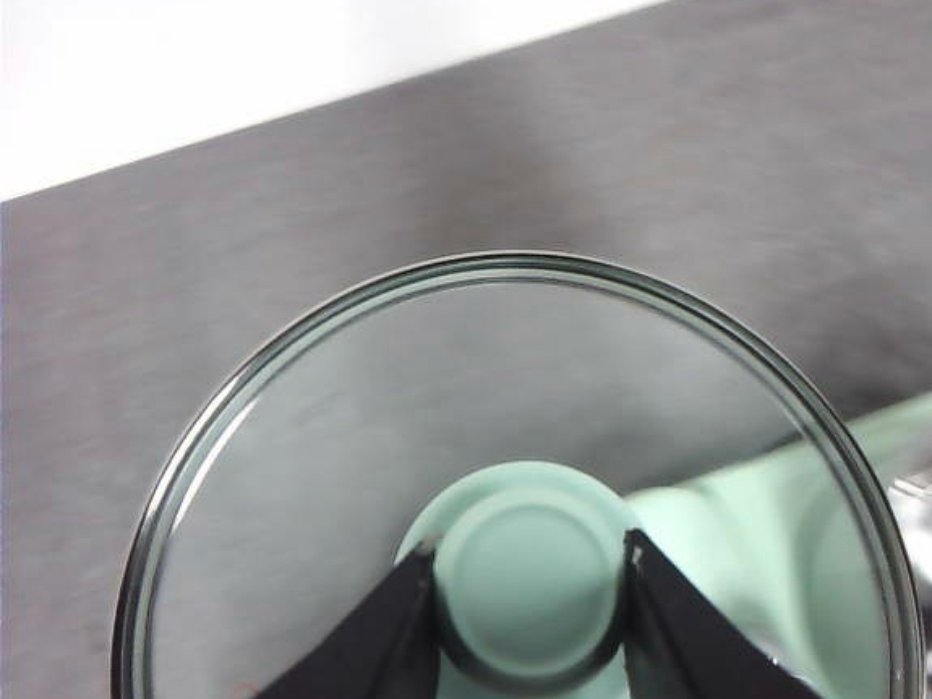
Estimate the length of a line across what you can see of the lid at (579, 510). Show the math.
True size ≈ 15.9 cm
Opposite edges: (146, 510), (887, 510)
Size in pixels = 887 − 146 = 741 px
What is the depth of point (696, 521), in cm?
30.0
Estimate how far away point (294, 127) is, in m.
0.477
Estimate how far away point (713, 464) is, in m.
0.393
